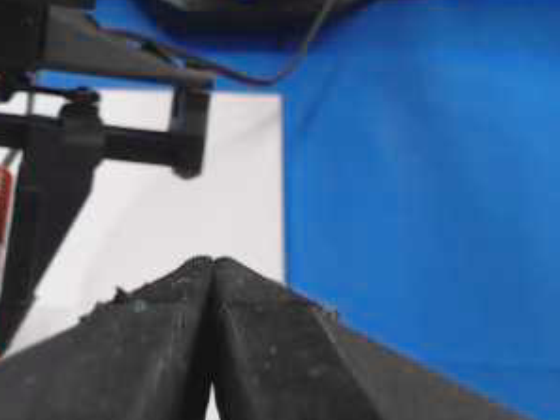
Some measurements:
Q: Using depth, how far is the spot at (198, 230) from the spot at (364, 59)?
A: 189 mm.
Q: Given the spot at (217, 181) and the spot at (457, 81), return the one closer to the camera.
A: The spot at (217, 181).
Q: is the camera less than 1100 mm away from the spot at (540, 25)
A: Yes.
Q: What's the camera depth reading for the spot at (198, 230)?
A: 549 mm.
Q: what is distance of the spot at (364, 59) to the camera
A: 689 mm.
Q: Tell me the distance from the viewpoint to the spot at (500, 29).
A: 727 mm.
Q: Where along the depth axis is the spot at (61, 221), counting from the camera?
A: 409 mm.
